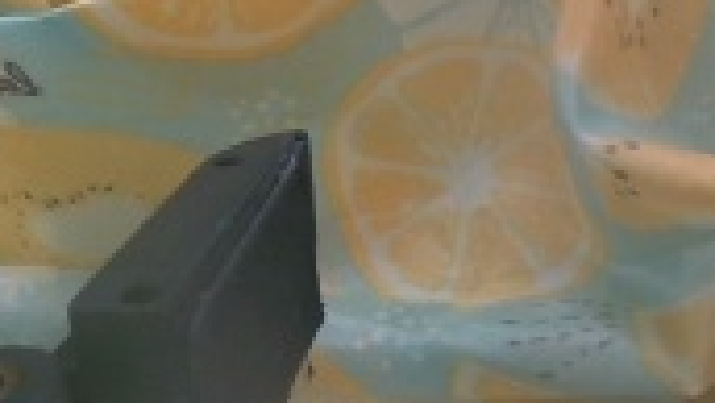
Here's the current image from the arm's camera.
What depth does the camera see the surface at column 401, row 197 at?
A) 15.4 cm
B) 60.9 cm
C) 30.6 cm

A

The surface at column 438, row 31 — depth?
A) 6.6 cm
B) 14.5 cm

B

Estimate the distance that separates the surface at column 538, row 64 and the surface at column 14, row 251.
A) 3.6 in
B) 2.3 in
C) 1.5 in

A

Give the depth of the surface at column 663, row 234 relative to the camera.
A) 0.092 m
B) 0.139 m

B

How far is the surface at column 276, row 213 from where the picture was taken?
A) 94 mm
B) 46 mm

A

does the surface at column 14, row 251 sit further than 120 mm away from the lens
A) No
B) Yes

B

